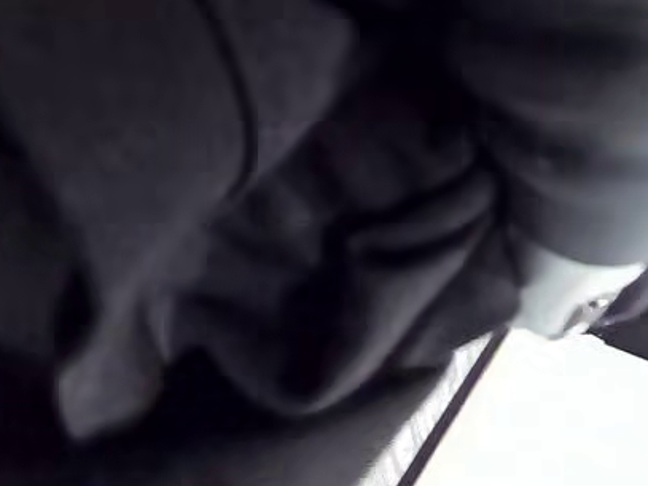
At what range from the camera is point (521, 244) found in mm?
67

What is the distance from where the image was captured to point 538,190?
58 millimetres

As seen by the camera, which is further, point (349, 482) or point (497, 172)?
point (349, 482)

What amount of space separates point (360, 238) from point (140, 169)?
0.028 m

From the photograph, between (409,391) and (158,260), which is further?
(409,391)

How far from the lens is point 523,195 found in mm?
61

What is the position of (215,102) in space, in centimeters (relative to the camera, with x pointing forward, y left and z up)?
(5.3, 1.2, 1.5)

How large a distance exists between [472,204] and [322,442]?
0.041m

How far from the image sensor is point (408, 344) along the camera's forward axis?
0.073 m

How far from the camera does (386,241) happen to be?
6.4 centimetres

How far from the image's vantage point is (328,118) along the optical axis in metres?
0.060

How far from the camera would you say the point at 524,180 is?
0.059 m

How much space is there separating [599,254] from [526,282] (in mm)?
13

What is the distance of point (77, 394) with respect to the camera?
6.2 centimetres

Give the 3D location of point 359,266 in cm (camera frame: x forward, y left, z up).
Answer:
(6.6, -0.5, -0.3)

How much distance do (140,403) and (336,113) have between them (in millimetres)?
45

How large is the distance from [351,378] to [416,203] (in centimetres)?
2.6

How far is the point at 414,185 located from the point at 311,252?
0.017 m

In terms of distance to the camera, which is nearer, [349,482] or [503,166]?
[503,166]

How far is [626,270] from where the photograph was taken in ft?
0.215

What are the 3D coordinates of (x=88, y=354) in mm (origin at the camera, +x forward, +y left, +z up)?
(61, 27, -13)
